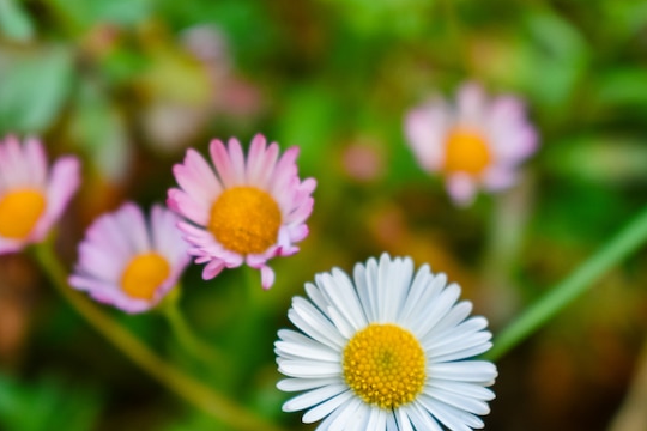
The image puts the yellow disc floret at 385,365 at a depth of 12.3 cm.
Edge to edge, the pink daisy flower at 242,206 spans 1.5 cm.
